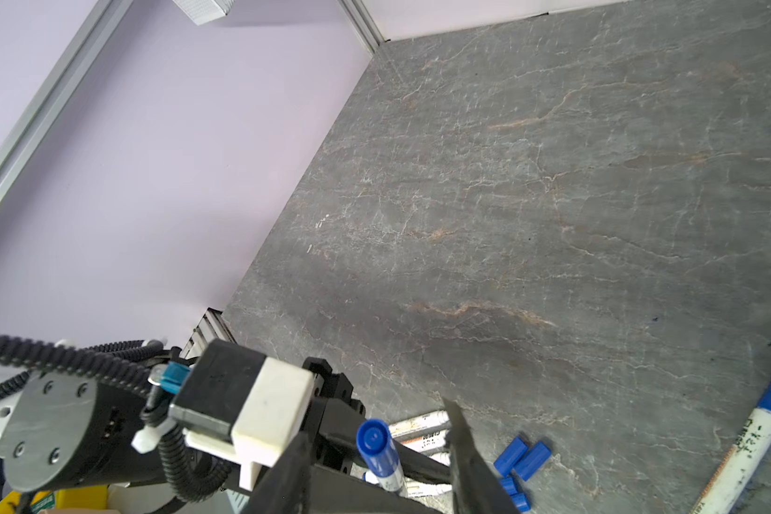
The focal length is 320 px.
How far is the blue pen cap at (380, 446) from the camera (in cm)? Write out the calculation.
True size ≈ 1.3 cm
Opposite edges: (360, 454), (393, 442)
Size in pixels = √((393 - 360)² + (454 - 442)²) = 35 px
Distance = focal length · true size / size in pixels = 320 · 1.3 / 35 = 11.9 cm
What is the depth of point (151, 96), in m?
0.549
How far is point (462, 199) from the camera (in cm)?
44.2
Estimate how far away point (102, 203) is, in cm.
55.8
